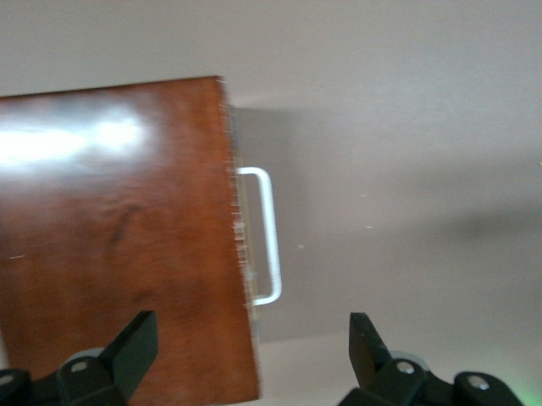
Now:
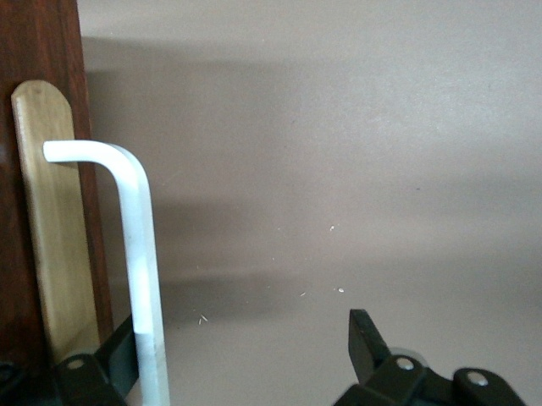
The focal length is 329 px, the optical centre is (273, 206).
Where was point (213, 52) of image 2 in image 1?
[303, 111]
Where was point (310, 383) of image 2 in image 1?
[354, 275]
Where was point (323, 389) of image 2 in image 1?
[361, 277]
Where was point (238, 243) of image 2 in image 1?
[316, 204]
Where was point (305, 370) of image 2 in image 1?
[351, 268]
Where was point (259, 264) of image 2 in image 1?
[327, 214]
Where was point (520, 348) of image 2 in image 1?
[455, 248]
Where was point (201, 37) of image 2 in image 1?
[297, 104]
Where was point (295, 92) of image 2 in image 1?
[342, 128]
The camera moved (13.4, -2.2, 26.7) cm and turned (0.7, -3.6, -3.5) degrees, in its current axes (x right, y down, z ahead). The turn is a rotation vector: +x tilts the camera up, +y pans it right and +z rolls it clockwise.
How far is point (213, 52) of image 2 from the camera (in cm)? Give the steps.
Match in image 1: (303, 111)
Lens distortion: small
With the camera's turn undone = (303, 111) rotated by (-0.7, 3.6, 3.5) degrees = (330, 117)
Parallax in x = 330 − 213 = 117 px
Pixels from centre = 330 − 273 = 57 px
Depth = (focal length × move right − pixels from centre × move ahead) / parallax = (329 × 13.4 − 57 × 26.7) / 117 = (4408.6 − 1521.9) / 117 = 2886.7 / 117 = 24.7 cm
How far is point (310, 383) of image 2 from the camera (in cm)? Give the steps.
Match in image 1: (354, 275)
Lens distortion: small
With the camera's turn undone = (354, 275) rotated by (-0.7, 3.6, 3.5) degrees = (372, 286)
Parallax in y = 286 − 383 = -97 px
Pixels from centre = 286 − 206 = 80 px
Depth = (focal length × move down − pixels from centre × move ahead) / parallax = (329 × (-2.2) − 80 × 26.7) / (-97) = (-723.8 − 2136) / (-97) = -2859.8 / (-97) = 29.5 cm
